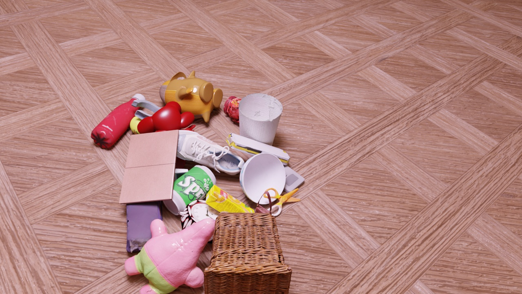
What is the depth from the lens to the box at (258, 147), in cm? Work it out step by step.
Opposite edges: (226, 138), (289, 159)
True span across the line of sight ≈ 19.9 cm
Apparent span = √((289 − 226)² + (159 − 138)²) = 66 px
Focal length ≈ 370 px
Distance = focal length × true span / apparent span = 370 × 19.9 / 66 = 111.6 cm
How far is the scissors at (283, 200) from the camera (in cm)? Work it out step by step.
Opposite edges: (267, 210), (298, 188)
True span across the line of sight ≈ 10.8 cm
Apparent span = √((298 − 267)² + (210 − 188)²) = 38 px
Distance = focal length × true span / apparent span = 370 × 10.8 / 38 = 105.2 cm
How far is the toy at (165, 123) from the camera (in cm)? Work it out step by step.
Opposite edges: (137, 124), (183, 167)
True span across the line of sight ≈ 19.4 cm
Apparent span = √((183 − 137)² + (167 − 124)²) = 63 px
Distance = focal length × true span / apparent span = 370 × 19.4 / 63 = 113.9 cm
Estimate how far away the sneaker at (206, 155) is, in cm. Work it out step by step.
Opposite edges: (177, 141), (243, 165)
True span across the line of sight ≈ 20.0 cm
Apparent span = √((243 − 177)² + (165 − 141)²) = 70 px
Distance = focal length × true span / apparent span = 370 × 20.0 / 70 = 105.7 cm
